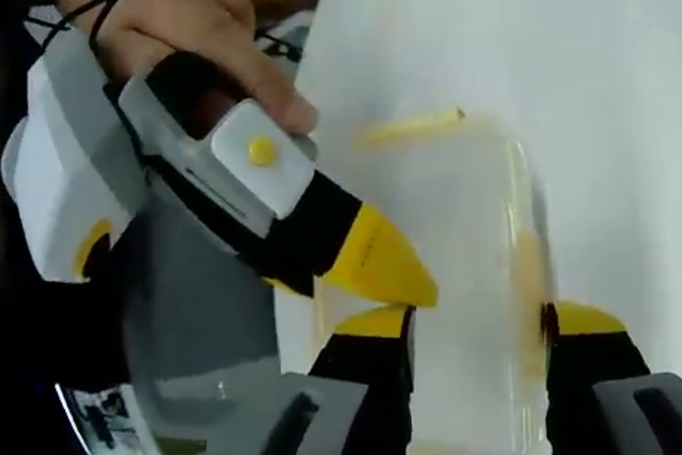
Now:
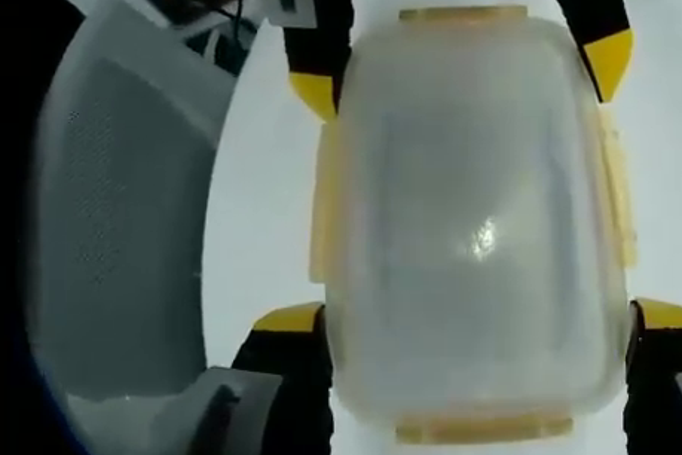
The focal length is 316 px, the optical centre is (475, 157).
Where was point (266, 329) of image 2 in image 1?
on the gripper
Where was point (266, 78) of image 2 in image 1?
[321, 56]
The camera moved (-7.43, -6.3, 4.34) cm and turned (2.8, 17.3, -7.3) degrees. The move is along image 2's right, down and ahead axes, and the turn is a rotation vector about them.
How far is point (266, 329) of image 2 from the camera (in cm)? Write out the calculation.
In image 1: it moves with the camera, so can't triangulate
Estimated depth ≈ 7.5 cm
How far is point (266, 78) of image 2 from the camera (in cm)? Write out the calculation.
In image 1: (321, 56)
Lens distortion: too large to triangulate
Estimated depth ≈ 21.6 cm
